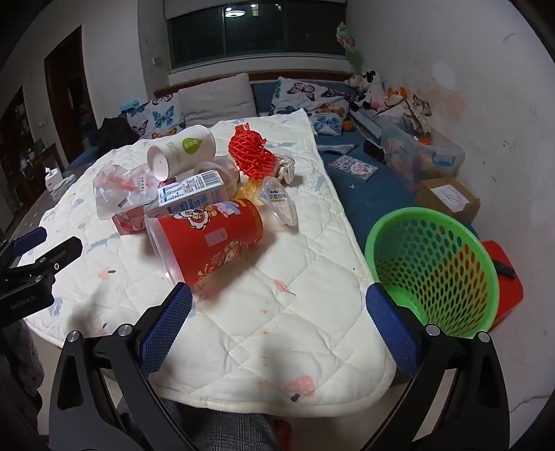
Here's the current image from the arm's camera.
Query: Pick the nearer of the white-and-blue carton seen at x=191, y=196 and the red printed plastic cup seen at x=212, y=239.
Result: the red printed plastic cup
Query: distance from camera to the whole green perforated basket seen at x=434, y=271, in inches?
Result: around 14.9 in
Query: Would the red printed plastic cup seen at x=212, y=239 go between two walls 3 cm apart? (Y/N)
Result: N
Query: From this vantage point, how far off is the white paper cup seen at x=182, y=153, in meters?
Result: around 0.246 m
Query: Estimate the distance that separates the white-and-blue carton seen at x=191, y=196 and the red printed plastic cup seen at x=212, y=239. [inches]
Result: around 3.1 in
